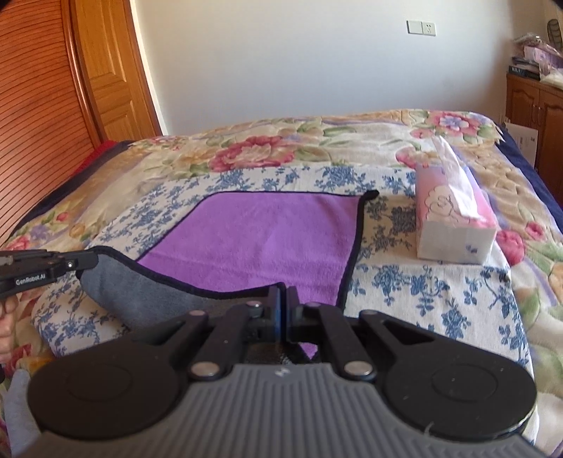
Can you tell if the spot at (167,35) is more than 300cm away from the camera? (Y/N)
Answer:
N
Who is nearer to the camera, the spot at (64,209) or the spot at (321,40)?
Answer:
Looks like the spot at (64,209).
How far does the camera sit from the spot at (175,221) (centimeters)?
Answer:
Looks like 43.3cm.
How far from the camera would you say the spot at (194,184) is (centimeters)?
Answer:
Close to 56.1cm.
Does the spot at (463,284) fall at a range of less than 12cm from the camera? (Y/N)
Answer:
N
Taking 300cm as the threshold, is the spot at (124,127) beyond it from the camera? (Y/N)
Answer:
N
